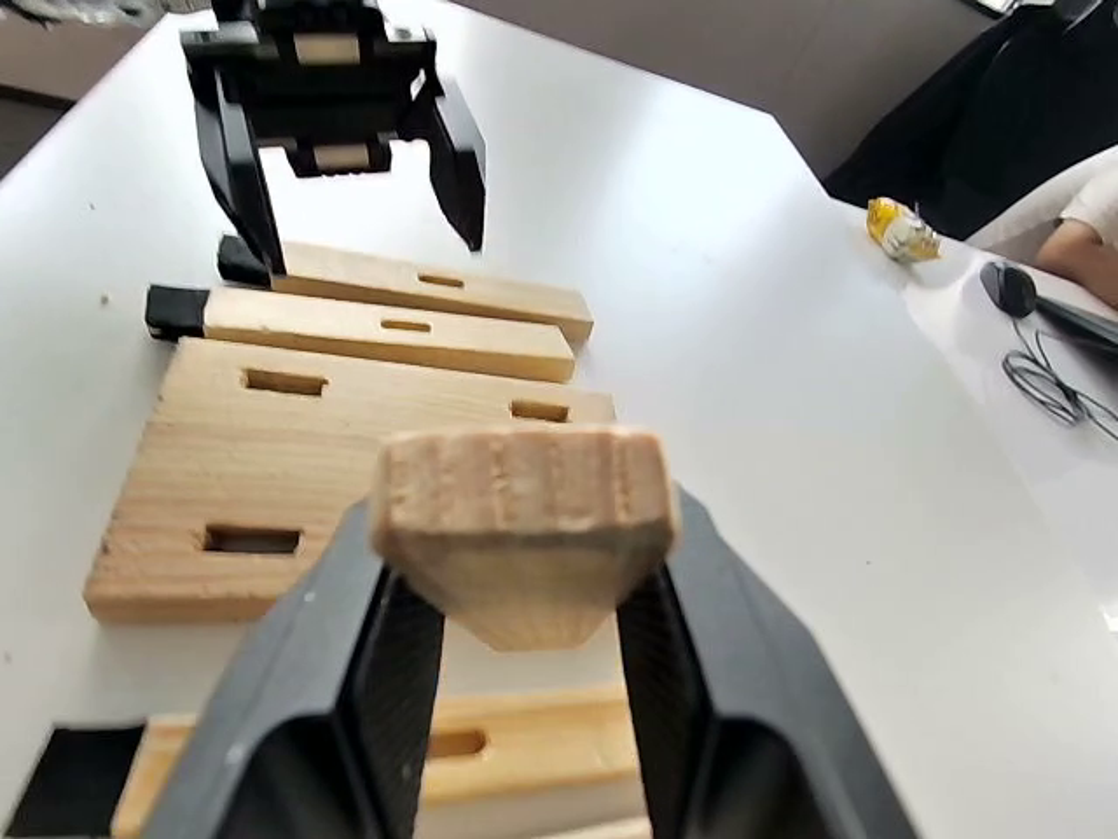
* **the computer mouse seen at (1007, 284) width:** 3.4 in
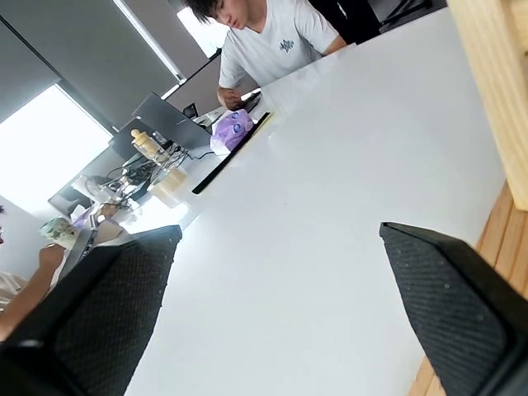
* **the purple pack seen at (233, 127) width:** 3.1 in
